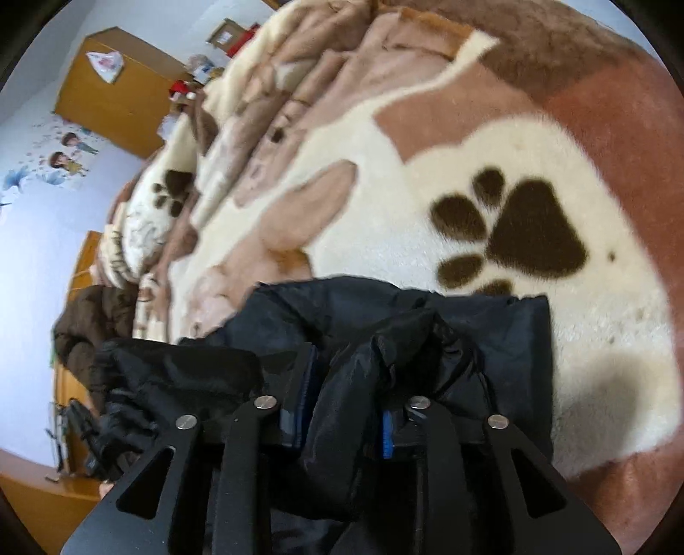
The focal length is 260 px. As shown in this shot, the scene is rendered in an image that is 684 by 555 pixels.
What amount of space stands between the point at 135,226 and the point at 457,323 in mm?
804

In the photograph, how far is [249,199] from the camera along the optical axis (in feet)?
1.363

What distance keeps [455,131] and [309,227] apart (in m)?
0.178

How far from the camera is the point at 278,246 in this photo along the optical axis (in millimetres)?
302

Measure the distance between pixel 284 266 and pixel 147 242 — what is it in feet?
1.861

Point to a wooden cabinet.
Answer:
(115, 89)

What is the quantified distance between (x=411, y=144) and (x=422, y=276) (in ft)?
0.430

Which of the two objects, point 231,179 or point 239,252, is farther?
point 231,179

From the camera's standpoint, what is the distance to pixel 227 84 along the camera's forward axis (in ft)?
1.394

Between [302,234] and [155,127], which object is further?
[155,127]

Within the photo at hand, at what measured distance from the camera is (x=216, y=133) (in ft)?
1.530

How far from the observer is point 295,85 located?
37.4 cm

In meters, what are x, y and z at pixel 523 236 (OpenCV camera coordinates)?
(0.122, -0.033, 0.142)

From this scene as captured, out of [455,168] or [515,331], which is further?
[455,168]

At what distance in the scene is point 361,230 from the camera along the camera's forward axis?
0.762 feet

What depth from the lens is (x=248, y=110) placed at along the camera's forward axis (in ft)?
1.254

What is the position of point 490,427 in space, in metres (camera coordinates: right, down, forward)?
(0.046, 0.044, 0.063)

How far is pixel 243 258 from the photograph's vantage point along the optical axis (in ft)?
1.140
